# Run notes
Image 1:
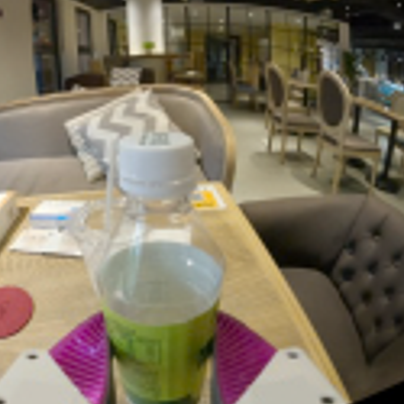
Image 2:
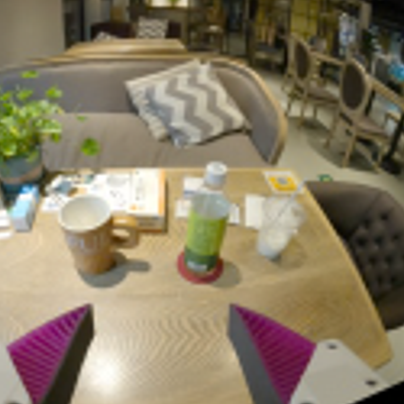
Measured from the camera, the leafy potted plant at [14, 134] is 0.5 m away.
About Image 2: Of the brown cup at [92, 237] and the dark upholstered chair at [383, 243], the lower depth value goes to the brown cup.
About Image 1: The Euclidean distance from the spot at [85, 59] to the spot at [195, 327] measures 6.1 m.
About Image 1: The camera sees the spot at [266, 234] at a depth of 0.7 m.
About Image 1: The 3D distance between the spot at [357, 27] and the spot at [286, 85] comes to 4.6 m.
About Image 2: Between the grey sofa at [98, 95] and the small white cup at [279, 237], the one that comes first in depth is the small white cup.
